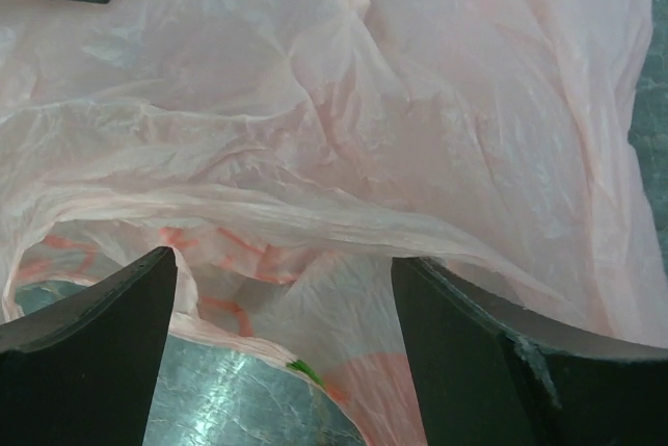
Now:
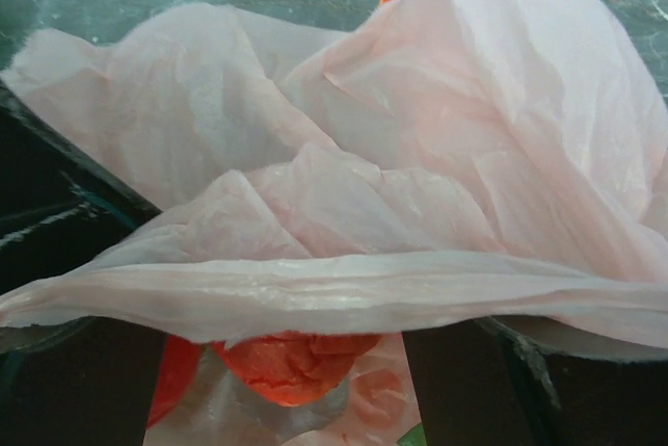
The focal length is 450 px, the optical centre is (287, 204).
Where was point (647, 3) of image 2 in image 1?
out of view
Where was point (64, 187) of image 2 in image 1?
moved
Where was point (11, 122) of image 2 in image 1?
moved
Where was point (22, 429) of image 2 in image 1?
on the gripper
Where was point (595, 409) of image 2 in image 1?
on the gripper
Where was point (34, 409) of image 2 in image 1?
on the gripper
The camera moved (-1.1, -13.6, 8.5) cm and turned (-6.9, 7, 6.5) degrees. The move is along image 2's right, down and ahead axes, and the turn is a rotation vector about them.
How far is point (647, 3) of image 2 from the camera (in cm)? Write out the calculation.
Same point in image 1: out of view, so can't triangulate
Depth ≈ 20.5 cm
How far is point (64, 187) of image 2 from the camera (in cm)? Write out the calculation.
Same point in image 1: it moved, so can't triangulate
Depth ≈ 11.4 cm
